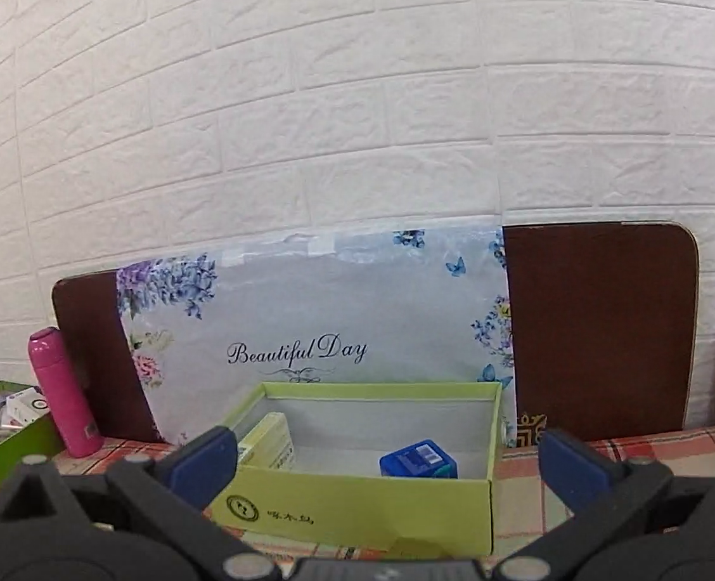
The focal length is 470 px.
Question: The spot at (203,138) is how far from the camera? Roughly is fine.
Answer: 52cm.

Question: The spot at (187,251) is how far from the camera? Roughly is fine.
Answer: 56cm.

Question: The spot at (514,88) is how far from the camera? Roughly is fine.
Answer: 43cm.

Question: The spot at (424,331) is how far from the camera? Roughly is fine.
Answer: 48cm.

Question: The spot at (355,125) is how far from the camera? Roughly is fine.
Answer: 47cm.

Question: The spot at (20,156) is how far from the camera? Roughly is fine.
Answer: 60cm.

